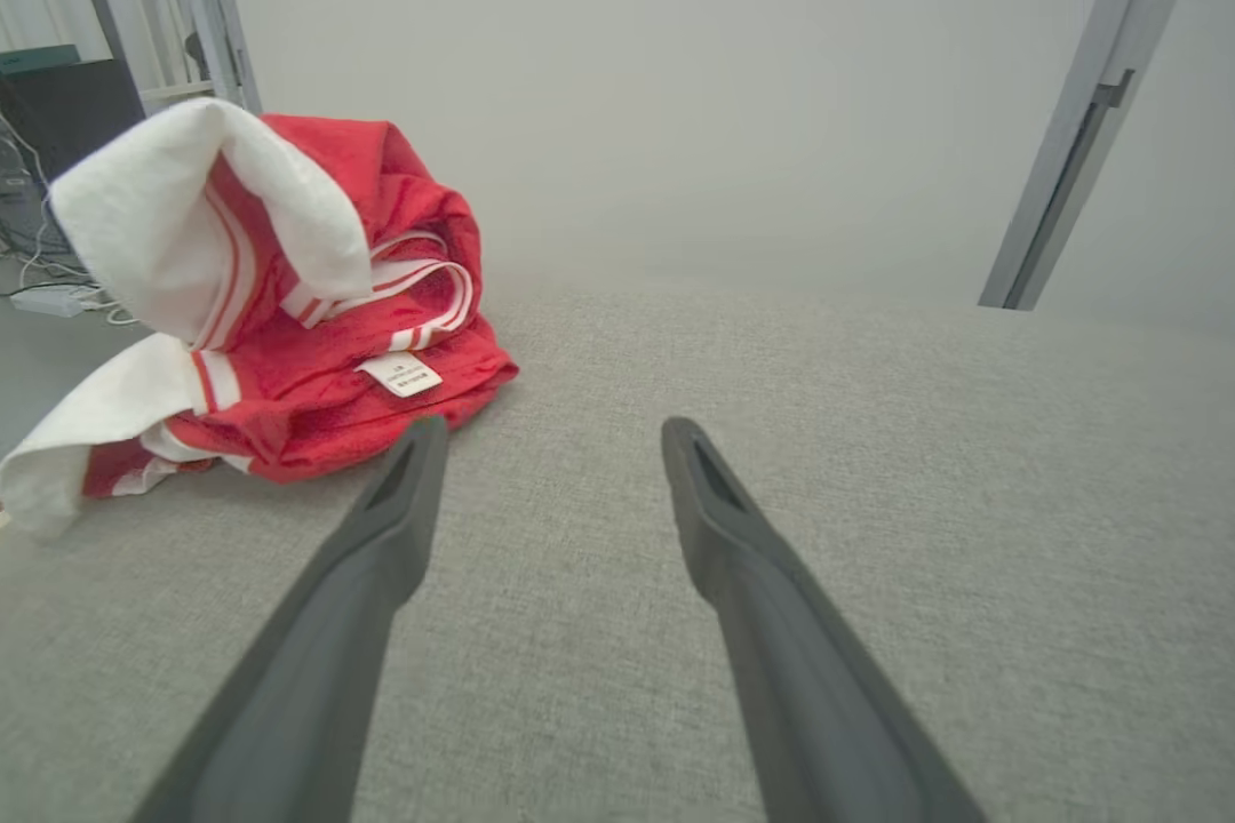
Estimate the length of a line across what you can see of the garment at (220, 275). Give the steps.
Physical size ≈ 13.5 cm
Edges: (183, 104), (265, 475)
Size in the image = sqrt((265 - 183)^2 + (475 - 104)^2) = 380 px
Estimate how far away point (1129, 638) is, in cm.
17.3
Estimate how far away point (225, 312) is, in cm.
22.2
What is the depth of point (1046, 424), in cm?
26.2
